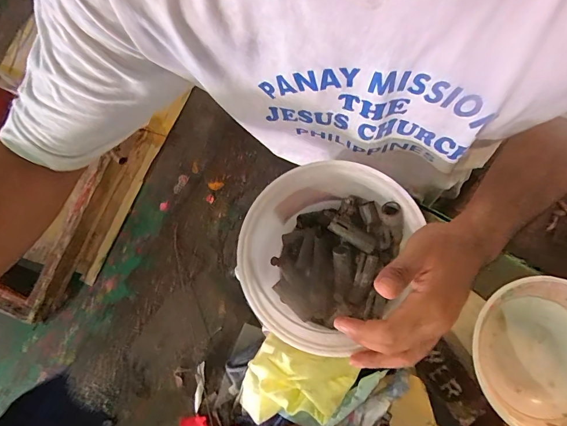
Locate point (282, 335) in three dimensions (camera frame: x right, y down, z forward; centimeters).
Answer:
(-0.1, 13.0, 38.9)

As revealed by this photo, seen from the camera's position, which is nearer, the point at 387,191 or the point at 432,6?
the point at 432,6

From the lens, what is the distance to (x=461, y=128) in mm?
330

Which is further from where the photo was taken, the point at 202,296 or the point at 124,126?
the point at 202,296

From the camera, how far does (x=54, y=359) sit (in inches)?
21.18

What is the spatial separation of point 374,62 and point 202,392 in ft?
1.576

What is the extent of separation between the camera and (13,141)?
1.154 feet

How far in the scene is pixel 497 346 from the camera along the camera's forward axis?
0.520 m

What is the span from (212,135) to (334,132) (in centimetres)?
26.1

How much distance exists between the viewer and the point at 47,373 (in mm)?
535

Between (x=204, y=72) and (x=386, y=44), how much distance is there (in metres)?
0.153

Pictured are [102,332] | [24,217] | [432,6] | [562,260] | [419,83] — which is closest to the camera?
[432,6]

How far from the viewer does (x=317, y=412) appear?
1.462ft

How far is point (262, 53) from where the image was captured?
293 mm

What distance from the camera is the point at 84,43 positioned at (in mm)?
273

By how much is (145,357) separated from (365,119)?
458mm

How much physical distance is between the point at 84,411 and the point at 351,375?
14.99 inches

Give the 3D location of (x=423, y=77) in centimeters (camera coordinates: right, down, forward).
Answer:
(10.9, -10.6, 28.7)

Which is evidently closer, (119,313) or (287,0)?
(287,0)

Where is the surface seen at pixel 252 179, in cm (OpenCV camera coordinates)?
(-5.0, -5.4, 59.8)

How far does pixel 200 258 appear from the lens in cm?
58.0

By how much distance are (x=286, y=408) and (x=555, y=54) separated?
44.1 cm

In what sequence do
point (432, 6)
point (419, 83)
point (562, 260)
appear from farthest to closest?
point (562, 260), point (419, 83), point (432, 6)
